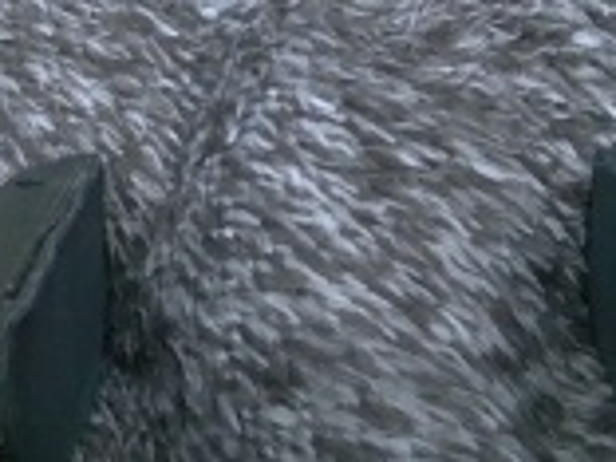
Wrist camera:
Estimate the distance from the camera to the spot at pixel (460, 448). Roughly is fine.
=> 0.09m
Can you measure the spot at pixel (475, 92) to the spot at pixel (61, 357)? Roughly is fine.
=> 0.06m
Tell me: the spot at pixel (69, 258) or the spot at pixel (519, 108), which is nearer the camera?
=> The spot at pixel (69, 258)
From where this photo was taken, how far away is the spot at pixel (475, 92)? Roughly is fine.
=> 0.10m
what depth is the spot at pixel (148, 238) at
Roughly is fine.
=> 0.09m
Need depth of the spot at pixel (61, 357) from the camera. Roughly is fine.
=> 0.08m
